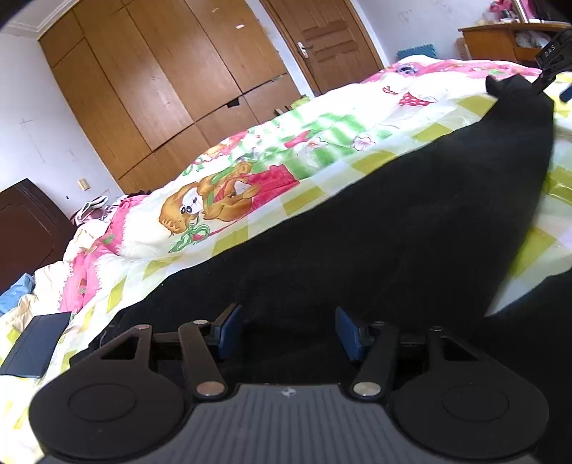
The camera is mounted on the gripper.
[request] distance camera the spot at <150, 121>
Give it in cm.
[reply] 170.3
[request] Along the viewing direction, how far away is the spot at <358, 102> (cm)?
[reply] 60.1
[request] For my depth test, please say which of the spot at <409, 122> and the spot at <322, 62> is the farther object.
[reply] spot at <322, 62>
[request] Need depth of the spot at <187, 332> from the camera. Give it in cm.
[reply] 9.1
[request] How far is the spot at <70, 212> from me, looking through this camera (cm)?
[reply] 119.1
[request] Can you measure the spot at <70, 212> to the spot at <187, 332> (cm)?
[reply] 169.3
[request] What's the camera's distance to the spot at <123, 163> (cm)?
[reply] 180.0
